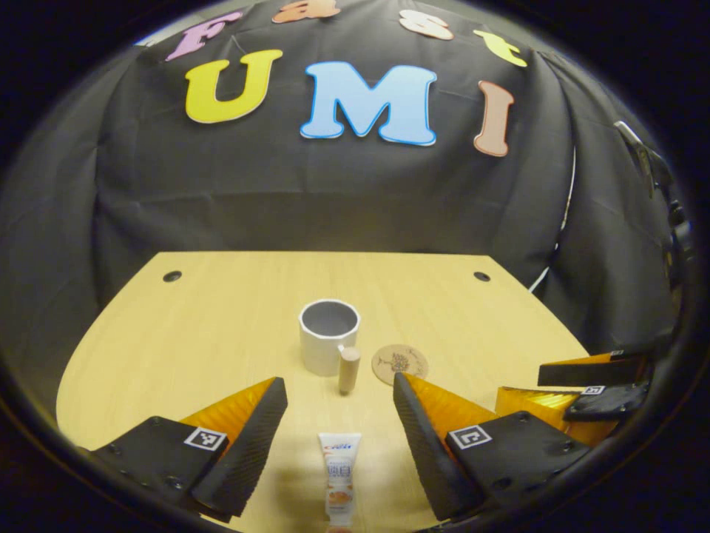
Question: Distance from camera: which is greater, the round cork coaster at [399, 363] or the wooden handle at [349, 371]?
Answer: round cork coaster

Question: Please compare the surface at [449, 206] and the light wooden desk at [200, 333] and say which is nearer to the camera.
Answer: light wooden desk at [200, 333]

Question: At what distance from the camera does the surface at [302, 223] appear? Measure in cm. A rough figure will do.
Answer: 72

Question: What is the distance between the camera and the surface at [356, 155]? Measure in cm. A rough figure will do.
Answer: 64

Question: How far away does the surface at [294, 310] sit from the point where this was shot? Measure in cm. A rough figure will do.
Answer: 45

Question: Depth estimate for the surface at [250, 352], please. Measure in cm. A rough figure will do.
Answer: 33

